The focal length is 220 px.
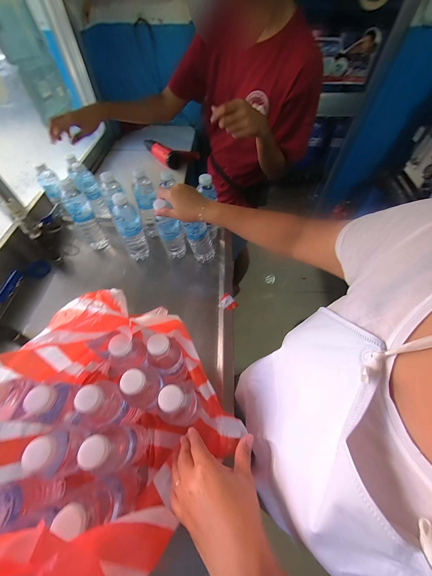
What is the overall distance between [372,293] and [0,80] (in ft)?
3.38

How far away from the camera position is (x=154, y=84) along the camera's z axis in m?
1.02

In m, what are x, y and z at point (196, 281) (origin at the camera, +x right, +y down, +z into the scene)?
(-0.063, -0.022, 0.710)

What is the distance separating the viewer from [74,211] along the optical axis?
1.935 ft

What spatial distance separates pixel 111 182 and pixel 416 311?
2.220 ft

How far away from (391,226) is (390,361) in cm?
14.7

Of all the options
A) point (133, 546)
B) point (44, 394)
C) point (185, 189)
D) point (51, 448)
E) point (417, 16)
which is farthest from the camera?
point (417, 16)

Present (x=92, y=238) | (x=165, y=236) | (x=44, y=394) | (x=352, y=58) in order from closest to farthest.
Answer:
1. (x=44, y=394)
2. (x=165, y=236)
3. (x=92, y=238)
4. (x=352, y=58)

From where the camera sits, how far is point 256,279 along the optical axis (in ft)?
5.81

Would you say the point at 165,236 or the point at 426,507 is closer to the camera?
the point at 426,507

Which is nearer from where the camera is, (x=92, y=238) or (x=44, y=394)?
(x=44, y=394)

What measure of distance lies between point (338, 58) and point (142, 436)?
165.8 cm

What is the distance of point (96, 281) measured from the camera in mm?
852

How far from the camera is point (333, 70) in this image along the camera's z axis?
1058 millimetres

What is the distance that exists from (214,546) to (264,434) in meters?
0.14

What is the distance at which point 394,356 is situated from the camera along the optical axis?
192 mm

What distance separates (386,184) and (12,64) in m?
1.62

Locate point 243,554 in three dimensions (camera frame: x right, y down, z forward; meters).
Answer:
(0.024, 0.231, 0.191)

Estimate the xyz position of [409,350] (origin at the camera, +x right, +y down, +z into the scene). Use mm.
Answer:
(161, 52, 184)

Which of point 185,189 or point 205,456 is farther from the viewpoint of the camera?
point 185,189

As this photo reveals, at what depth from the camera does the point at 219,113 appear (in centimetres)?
50.4

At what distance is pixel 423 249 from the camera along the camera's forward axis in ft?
0.67

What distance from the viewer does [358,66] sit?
3.561ft
